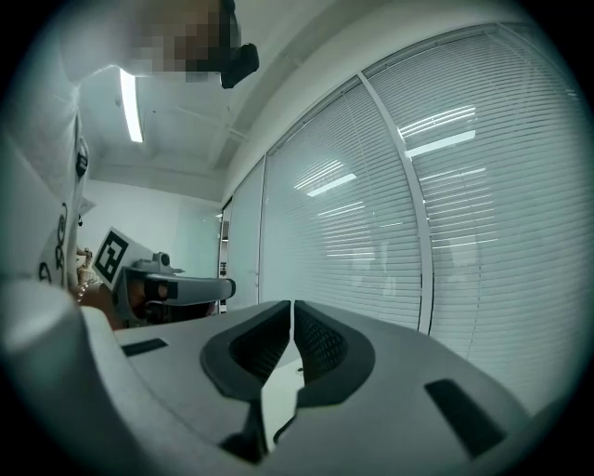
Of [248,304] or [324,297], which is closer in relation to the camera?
[324,297]

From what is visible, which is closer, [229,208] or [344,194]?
[344,194]

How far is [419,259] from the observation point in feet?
1.199

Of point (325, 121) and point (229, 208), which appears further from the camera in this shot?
point (229, 208)

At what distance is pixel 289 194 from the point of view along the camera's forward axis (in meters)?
0.933

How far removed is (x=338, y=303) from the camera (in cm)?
57.2

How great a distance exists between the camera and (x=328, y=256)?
64.7 cm

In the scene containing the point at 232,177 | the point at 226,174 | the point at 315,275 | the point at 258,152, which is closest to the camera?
the point at 315,275

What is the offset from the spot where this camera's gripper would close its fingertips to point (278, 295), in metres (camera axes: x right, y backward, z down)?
(-0.116, -0.779, 0.342)

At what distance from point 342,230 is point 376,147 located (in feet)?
1.304

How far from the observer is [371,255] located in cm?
49.5

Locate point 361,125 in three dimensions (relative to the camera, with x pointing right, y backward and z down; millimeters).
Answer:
(317, -556, -544)

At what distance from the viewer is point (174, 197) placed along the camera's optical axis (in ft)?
7.029

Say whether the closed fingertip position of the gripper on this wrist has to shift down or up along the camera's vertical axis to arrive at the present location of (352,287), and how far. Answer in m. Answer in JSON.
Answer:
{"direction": "down", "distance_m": 0.161}

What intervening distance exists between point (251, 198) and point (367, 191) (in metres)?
1.176

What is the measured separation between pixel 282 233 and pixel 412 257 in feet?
2.403

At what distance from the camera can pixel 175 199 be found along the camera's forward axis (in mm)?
2153

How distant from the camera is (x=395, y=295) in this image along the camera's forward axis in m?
0.407

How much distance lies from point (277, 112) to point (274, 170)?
0.828m

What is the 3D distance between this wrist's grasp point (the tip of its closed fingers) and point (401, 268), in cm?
47.4

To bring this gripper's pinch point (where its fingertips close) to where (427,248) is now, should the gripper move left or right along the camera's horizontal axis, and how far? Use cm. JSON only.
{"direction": "right", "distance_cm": 38.7}

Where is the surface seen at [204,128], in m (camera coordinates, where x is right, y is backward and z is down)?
(-1.659, -1.873, -1.911)

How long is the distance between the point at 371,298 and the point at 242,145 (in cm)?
279.4

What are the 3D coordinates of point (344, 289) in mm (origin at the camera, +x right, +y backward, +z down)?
(202, -560, 230)

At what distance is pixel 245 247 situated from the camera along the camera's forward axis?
4.480ft

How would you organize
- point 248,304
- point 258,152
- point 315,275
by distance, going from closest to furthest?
point 315,275
point 248,304
point 258,152

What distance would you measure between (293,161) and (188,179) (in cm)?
270.4
